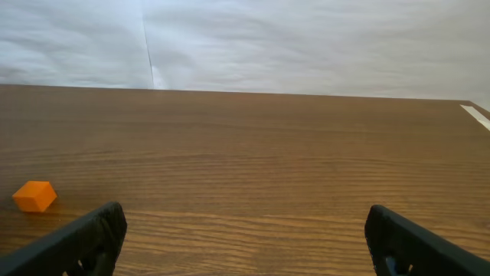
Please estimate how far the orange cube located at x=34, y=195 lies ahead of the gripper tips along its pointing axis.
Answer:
Looks like 5.9 in.
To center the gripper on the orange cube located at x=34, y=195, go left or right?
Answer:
My answer: left.
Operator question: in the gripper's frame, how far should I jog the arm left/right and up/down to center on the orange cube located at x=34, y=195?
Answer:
Move 9.9 in to the left and 4.9 in down.
